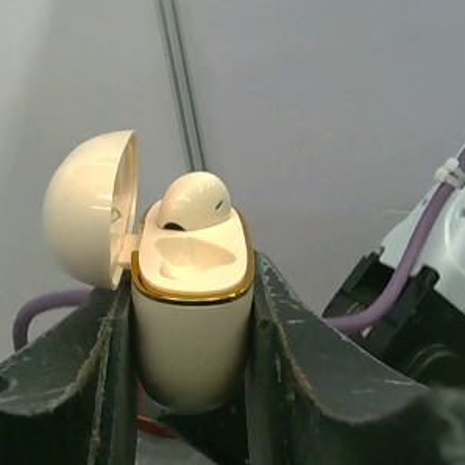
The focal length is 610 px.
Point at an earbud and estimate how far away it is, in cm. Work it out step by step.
Location: (197, 202)
Edge pixels: (163, 201), (230, 201)
Apparent size = 230 - 163 = 67 px
True size ≈ 1.5 cm
Depth = focal length * true size / apparent size = 610 * 1.5 / 67 = 13.7 cm
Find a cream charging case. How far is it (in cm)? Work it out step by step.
Location: (192, 276)
Edge pixels: (84, 143), (241, 374)
Apparent size = sqrt((241 - 84)^2 + (374 - 143)^2) = 279 px
True size ≈ 5.7 cm
Depth = focal length * true size / apparent size = 610 * 5.7 / 279 = 12.5 cm
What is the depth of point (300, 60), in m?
0.927
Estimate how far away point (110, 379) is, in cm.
9.0
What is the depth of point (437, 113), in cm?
81.9
